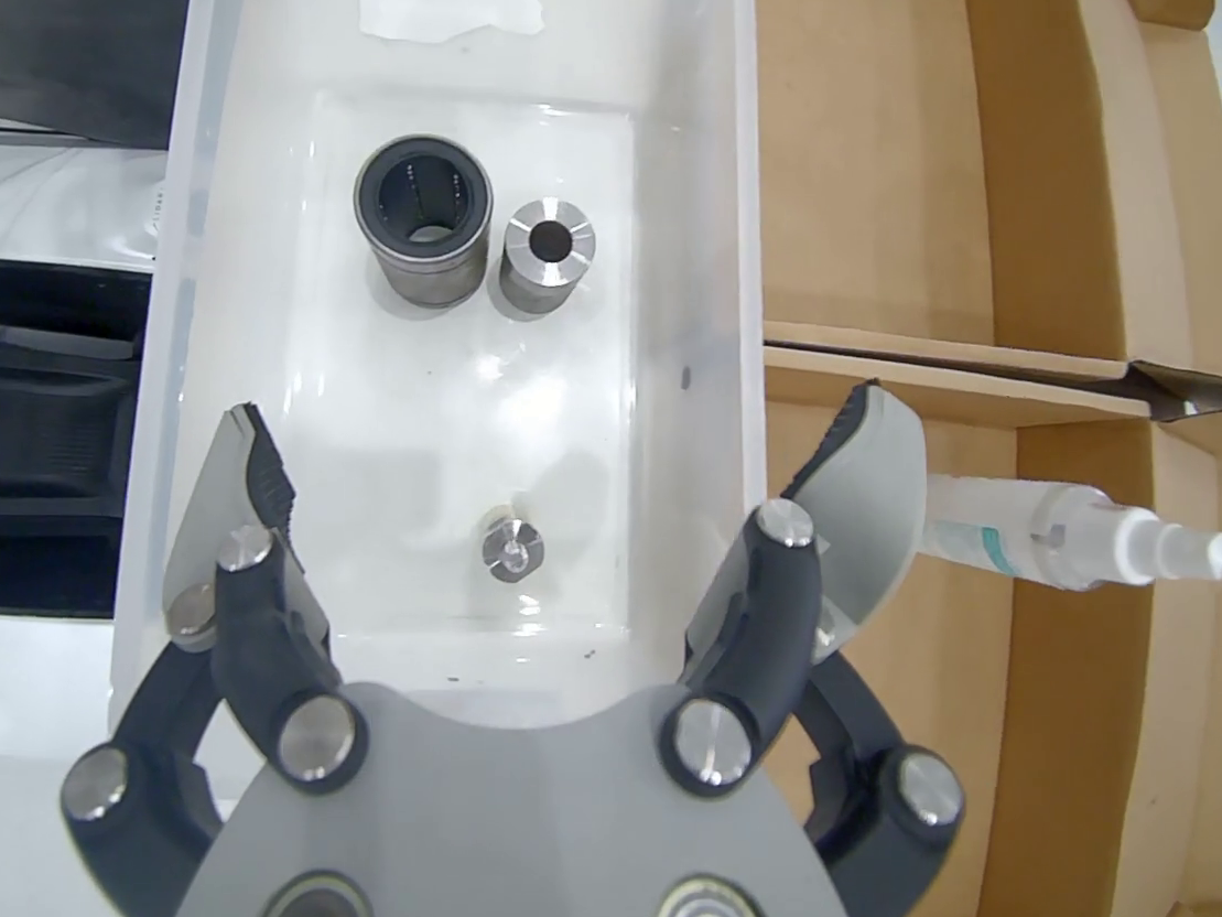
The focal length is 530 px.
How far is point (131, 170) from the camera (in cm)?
49.6
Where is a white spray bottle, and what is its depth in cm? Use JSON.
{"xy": [1066, 547], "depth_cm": 17.3}
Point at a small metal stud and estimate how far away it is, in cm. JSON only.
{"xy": [512, 552], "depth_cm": 20.7}
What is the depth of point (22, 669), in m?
0.427
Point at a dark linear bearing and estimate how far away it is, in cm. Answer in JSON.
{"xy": [424, 220], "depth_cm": 24.7}
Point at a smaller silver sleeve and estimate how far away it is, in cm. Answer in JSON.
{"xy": [548, 250], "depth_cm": 22.7}
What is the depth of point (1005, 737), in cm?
26.5
